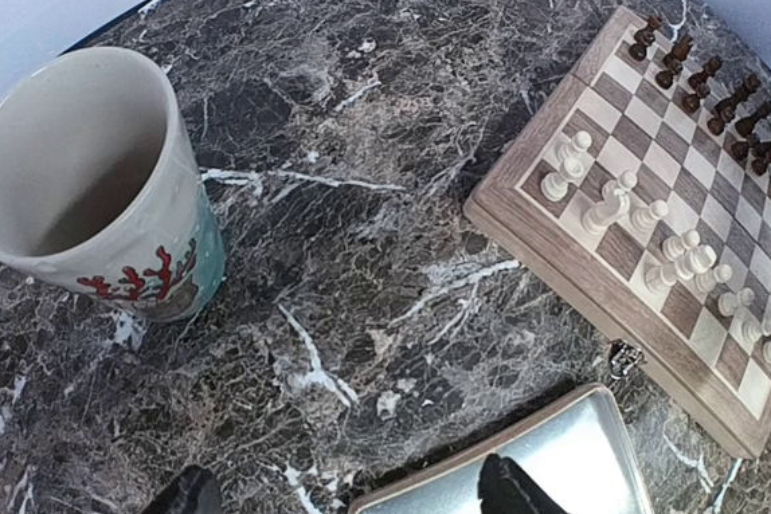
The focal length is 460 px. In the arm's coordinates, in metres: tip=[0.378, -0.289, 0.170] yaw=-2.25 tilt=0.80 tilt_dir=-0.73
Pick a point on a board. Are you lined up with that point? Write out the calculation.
Board: at (717, 375)
Going straight down, the gripper lands at: (336, 447)
Error right in the picture ≈ 0.251 m
Error up in the picture ≈ 0.017 m
Picture right, in the arm's axes = (cos(yaw), sin(yaw)) = (cos(-2.25), sin(-2.25)) = (-0.628, -0.778)
Picture up, in the arm's axes = (-sin(yaw), cos(yaw)) = (0.778, -0.628)
Move = error right · picture right + error up · picture up = 0.251 · (-0.628, -0.778) + 0.017 · (0.778, -0.628) = (-0.144, -0.206) m
New position = tip + move = (0.378, -0.289) + (-0.144, -0.206) = (0.234, -0.495) m
Distance to move = √((-0.144)² + (-0.206)²) = 0.251 m
Lined up (within 0.02 m)? 0.251 ≥ 0.02, so no
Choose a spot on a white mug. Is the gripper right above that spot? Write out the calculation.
White mug: at (75, 187)
Going straight down, the gripper lands at: (336, 447)
Error right in the picture ≈ -0.131 m
Error up in the picture ≈ 0.118 m
Picture right, in the arm's axes = (cos(yaw), sin(yaw)) = (cos(-2.25), sin(-2.25)) = (-0.628, -0.778)
Picture up, in the arm's axes = (-sin(yaw), cos(yaw)) = (0.778, -0.628)
Move = error right · picture right + error up · picture up = -0.131 · (-0.628, -0.778) + 0.118 · (0.778, -0.628) = (0.174, 0.028) m
New position = tip + move = (0.378, -0.289) + (0.174, 0.028) = (0.552, -0.261) m
Distance to move = √(0.174² + 0.028²) = 0.176 m
Lined up (within 0.02 m)? 0.176 ≥ 0.02, so no
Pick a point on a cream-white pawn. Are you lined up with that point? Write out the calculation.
Cream-white pawn: at (556, 181)
Going straight down, the gripper lands at: (336, 447)
Error right in the picture ≈ 0.133 m
Error up in the picture ≈ 0.144 m
Picture right, in the arm's axes = (cos(yaw), sin(yaw)) = (cos(-2.25), sin(-2.25)) = (-0.628, -0.778)
Picture up, in the arm's axes = (-sin(yaw), cos(yaw)) = (0.778, -0.628)
Move = error right · picture right + error up · picture up = 0.133 · (-0.628, -0.778) + 0.144 · (0.778, -0.628) = (0.029, -0.194) m
New position = tip + move = (0.378, -0.289) + (0.029, -0.194) = (0.407, -0.483) m
Distance to move = √(0.029² + (-0.194)²) = 0.196 m
Lined up (within 0.02 m)? 0.196 ≥ 0.02, so no
